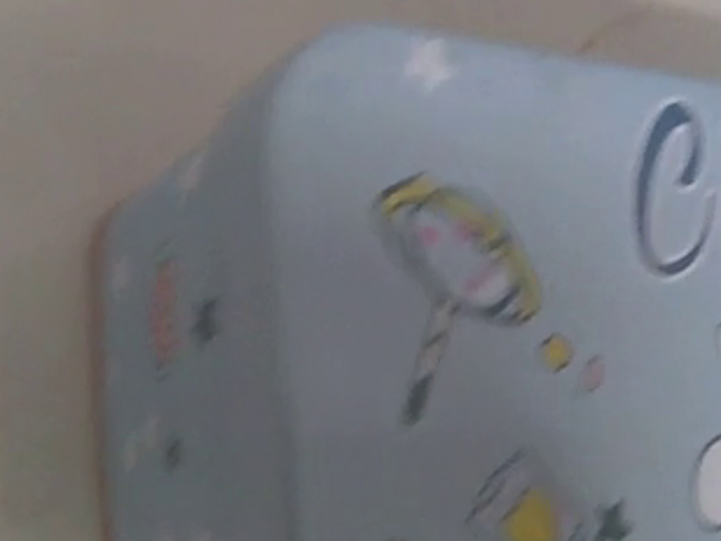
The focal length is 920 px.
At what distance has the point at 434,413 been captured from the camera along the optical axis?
97 mm

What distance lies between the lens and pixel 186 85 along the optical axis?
0.168 m

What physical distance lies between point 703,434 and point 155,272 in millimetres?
76

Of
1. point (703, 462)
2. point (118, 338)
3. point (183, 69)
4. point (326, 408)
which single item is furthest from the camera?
point (183, 69)

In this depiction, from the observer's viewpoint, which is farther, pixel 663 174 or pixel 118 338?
pixel 118 338

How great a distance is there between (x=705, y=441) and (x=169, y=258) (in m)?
0.074

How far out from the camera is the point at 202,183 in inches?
4.36

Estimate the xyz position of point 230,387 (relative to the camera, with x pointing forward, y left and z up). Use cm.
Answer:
(10.1, 1.4, -1.3)

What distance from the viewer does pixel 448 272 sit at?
101mm

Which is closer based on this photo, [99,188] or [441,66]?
[441,66]

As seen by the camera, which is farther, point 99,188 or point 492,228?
point 99,188

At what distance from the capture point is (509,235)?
0.347 feet

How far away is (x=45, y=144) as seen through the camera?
0.154m

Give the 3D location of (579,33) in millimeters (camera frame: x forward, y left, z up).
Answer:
(224, -52, 55)

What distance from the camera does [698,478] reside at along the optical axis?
0.116 meters

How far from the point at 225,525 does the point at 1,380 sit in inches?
2.36

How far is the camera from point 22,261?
148mm

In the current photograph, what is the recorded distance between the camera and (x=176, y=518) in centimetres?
11.7

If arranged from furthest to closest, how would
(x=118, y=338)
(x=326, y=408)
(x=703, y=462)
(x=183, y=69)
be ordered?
(x=183, y=69) → (x=118, y=338) → (x=703, y=462) → (x=326, y=408)

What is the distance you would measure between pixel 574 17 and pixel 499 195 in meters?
0.133

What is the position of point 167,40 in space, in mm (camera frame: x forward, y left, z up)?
(168, 35, 41)

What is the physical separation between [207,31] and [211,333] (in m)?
0.084
